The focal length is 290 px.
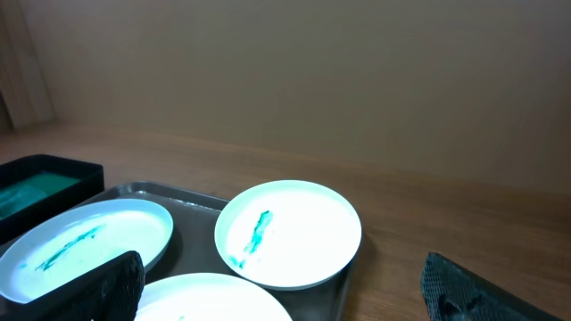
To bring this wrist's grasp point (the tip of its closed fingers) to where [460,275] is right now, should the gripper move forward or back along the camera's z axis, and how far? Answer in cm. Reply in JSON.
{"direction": "back", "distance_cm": 1.9}

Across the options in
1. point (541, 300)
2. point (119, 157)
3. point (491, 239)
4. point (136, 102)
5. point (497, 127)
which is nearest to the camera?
point (541, 300)

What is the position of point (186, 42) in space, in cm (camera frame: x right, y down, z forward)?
(-21.7, -26.2, 64.4)

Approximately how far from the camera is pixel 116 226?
404 mm

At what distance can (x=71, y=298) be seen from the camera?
64 mm

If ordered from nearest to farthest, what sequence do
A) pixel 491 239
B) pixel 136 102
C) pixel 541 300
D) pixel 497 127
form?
pixel 541 300, pixel 491 239, pixel 497 127, pixel 136 102

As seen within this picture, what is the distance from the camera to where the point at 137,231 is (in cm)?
39.6

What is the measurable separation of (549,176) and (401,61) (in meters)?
0.332

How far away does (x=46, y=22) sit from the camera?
29.90 inches

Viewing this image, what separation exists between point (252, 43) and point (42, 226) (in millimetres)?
468

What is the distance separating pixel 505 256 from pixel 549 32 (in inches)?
13.49

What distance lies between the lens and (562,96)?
1.501 ft

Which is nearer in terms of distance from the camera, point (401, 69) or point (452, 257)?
point (452, 257)

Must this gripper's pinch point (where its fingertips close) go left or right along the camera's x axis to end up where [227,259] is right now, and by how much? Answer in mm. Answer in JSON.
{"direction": "left", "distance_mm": 62}

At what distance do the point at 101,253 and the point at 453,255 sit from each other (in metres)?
0.447

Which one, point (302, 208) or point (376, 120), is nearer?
point (302, 208)

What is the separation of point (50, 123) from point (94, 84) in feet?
0.677

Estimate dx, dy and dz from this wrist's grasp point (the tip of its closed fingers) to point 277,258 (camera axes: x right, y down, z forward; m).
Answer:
(-0.006, 0.085, 0.255)

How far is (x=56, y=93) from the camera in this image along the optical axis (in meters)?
0.854

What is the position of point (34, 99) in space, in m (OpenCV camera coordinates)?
(-0.722, -0.174, 0.832)

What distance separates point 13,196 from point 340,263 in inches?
18.55

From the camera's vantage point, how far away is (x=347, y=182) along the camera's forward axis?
54.3 centimetres

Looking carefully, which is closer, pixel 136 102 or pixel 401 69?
pixel 401 69

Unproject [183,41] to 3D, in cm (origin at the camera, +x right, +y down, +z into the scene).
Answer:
(-22.3, -26.5, 64.6)

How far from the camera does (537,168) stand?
1.669 feet

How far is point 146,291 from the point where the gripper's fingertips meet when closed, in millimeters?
247

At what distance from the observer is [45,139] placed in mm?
729
